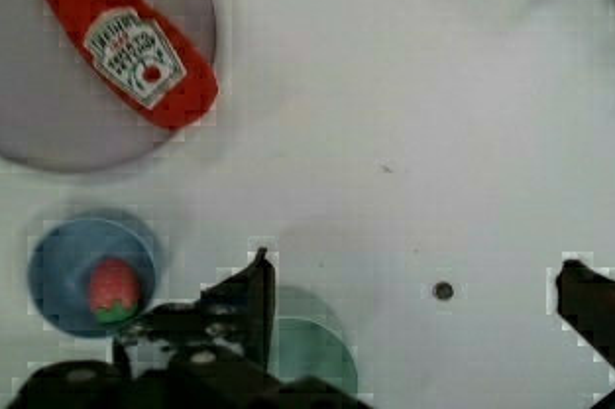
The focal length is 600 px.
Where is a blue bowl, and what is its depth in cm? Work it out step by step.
Location: (122, 244)
Endpoints: (28, 274), (156, 274)
Apparent size = 156 − 28 = 128 px
Physical size ≈ 9.8 cm
Distance = focal length × physical size ÷ apparent size = 600 × 9.8 ÷ 128 = 45.9 cm
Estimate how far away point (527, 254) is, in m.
0.52
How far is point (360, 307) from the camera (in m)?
0.52
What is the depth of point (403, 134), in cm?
53.1
